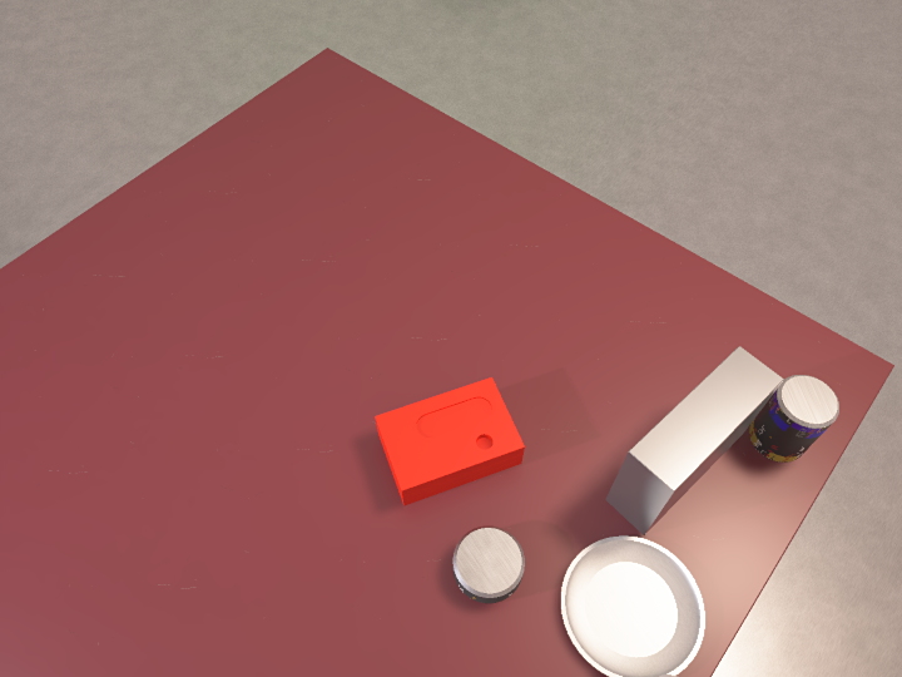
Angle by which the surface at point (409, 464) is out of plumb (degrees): 90
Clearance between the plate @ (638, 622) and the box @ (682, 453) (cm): 0.8
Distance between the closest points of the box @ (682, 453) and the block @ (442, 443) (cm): 11.6
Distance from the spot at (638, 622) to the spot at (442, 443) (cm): 31.1
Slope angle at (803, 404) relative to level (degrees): 0
